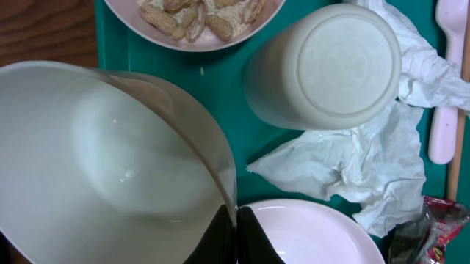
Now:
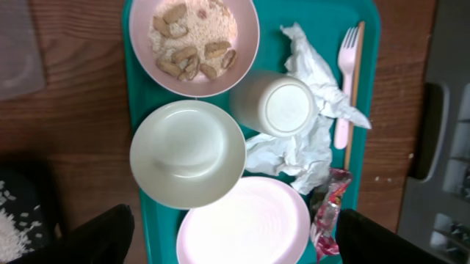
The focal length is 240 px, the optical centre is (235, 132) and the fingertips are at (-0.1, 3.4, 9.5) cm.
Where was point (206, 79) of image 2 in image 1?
[216, 41]
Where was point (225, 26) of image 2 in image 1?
out of view
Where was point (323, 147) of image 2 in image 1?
[409, 154]
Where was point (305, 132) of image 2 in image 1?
[375, 128]
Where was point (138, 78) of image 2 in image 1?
[112, 33]
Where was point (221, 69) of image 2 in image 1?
[240, 24]
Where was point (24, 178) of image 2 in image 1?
out of view
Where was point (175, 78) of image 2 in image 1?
[167, 36]
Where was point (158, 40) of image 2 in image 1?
out of view
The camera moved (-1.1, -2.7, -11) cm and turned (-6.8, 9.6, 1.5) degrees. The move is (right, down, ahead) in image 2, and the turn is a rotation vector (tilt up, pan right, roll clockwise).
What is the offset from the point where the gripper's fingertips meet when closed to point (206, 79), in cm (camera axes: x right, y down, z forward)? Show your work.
Same point in image 1: (216, 41)
Lens distortion: small
Corrected for the turn = (216, 41) rotated by (6.8, -9.6, -1.5) degrees = (169, 4)
Disparity in y = 4 - 79 = -75 px
Pixels from centre = 4 - 132 = -128 px
Depth = (focal length * move down - pixels from centre * move ahead) / disparity = (240 * (-2.7) - (-128) * (-11)) / (-75) = (-648 - 1408) / (-75) = -2056 / (-75) = 27.4 cm
Right of the camera = (x - centre x) * depth / focal length = (206 - 235) * 27.4 / 240 = -3.3 cm
Down from the camera = (y - centre y) * depth / focal length = (79 - 132) * 27.4 / 240 = -6.1 cm
From the fingertips = (right, down, depth) - fingertips = (-3.3, -6.1, 27.4) - (-0.1, 3.4, 9.5) = (-3.2, -9.5, 17.9) cm
Between the fingers? no
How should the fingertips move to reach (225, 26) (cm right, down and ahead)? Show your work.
Same point in image 1: out of view, so can't triangulate
Depth by eye: about 25.9 cm
Right of the camera: about -1.2 cm
Down from the camera: about -11.6 cm
From the fingertips = (right, down, depth) - fingertips = (-1.2, -11.6, 25.9) - (-0.1, 3.4, 9.5) = (-1.1, -15.0, 16.4) cm
Between the fingers? no
